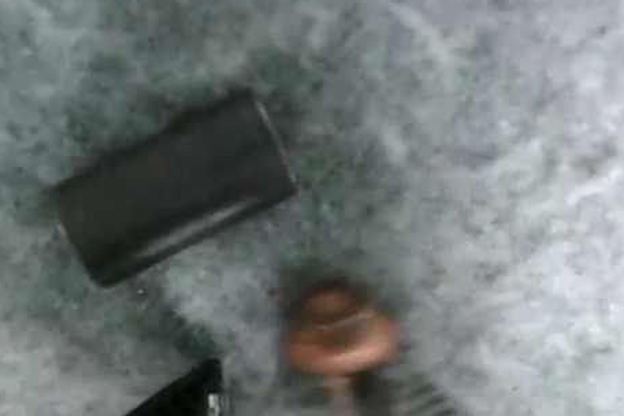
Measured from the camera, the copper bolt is 4 inches away.
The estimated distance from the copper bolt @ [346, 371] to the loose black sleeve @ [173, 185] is 2 inches.
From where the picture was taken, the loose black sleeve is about 3 inches away.
